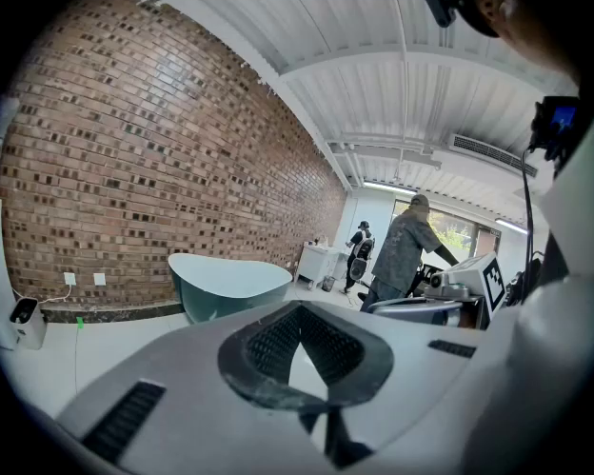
What's the camera depth reading for the surface at (x=251, y=182)? (Unit: centimetres)
=> approx. 140cm
What's the camera depth reading for the surface at (x=212, y=208)? (Unit: centimetres)
=> approx. 114cm
What's the camera depth reading for the surface at (x=361, y=110)? (Unit: centimetres)
=> approx. 144cm
What's the camera depth reading for the surface at (x=308, y=230)? (Unit: centimetres)
=> approx. 279cm
What's the camera depth reading for the surface at (x=206, y=165)? (Unit: centimetres)
=> approx. 97cm
